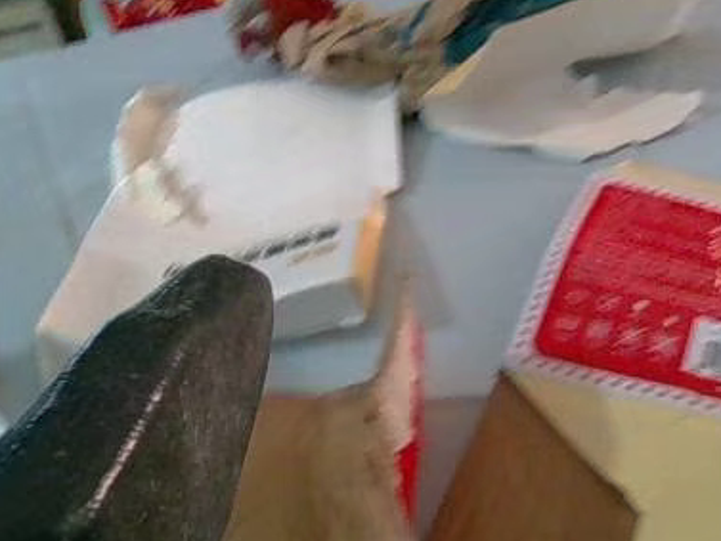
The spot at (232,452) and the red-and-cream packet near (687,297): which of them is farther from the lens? The red-and-cream packet near (687,297).
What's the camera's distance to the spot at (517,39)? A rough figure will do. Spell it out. Twenty-nine centimetres.
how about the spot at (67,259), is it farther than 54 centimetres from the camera No.
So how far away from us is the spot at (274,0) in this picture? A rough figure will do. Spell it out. Thirty-seven centimetres.
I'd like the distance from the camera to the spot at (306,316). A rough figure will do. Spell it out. Twenty-two centimetres.
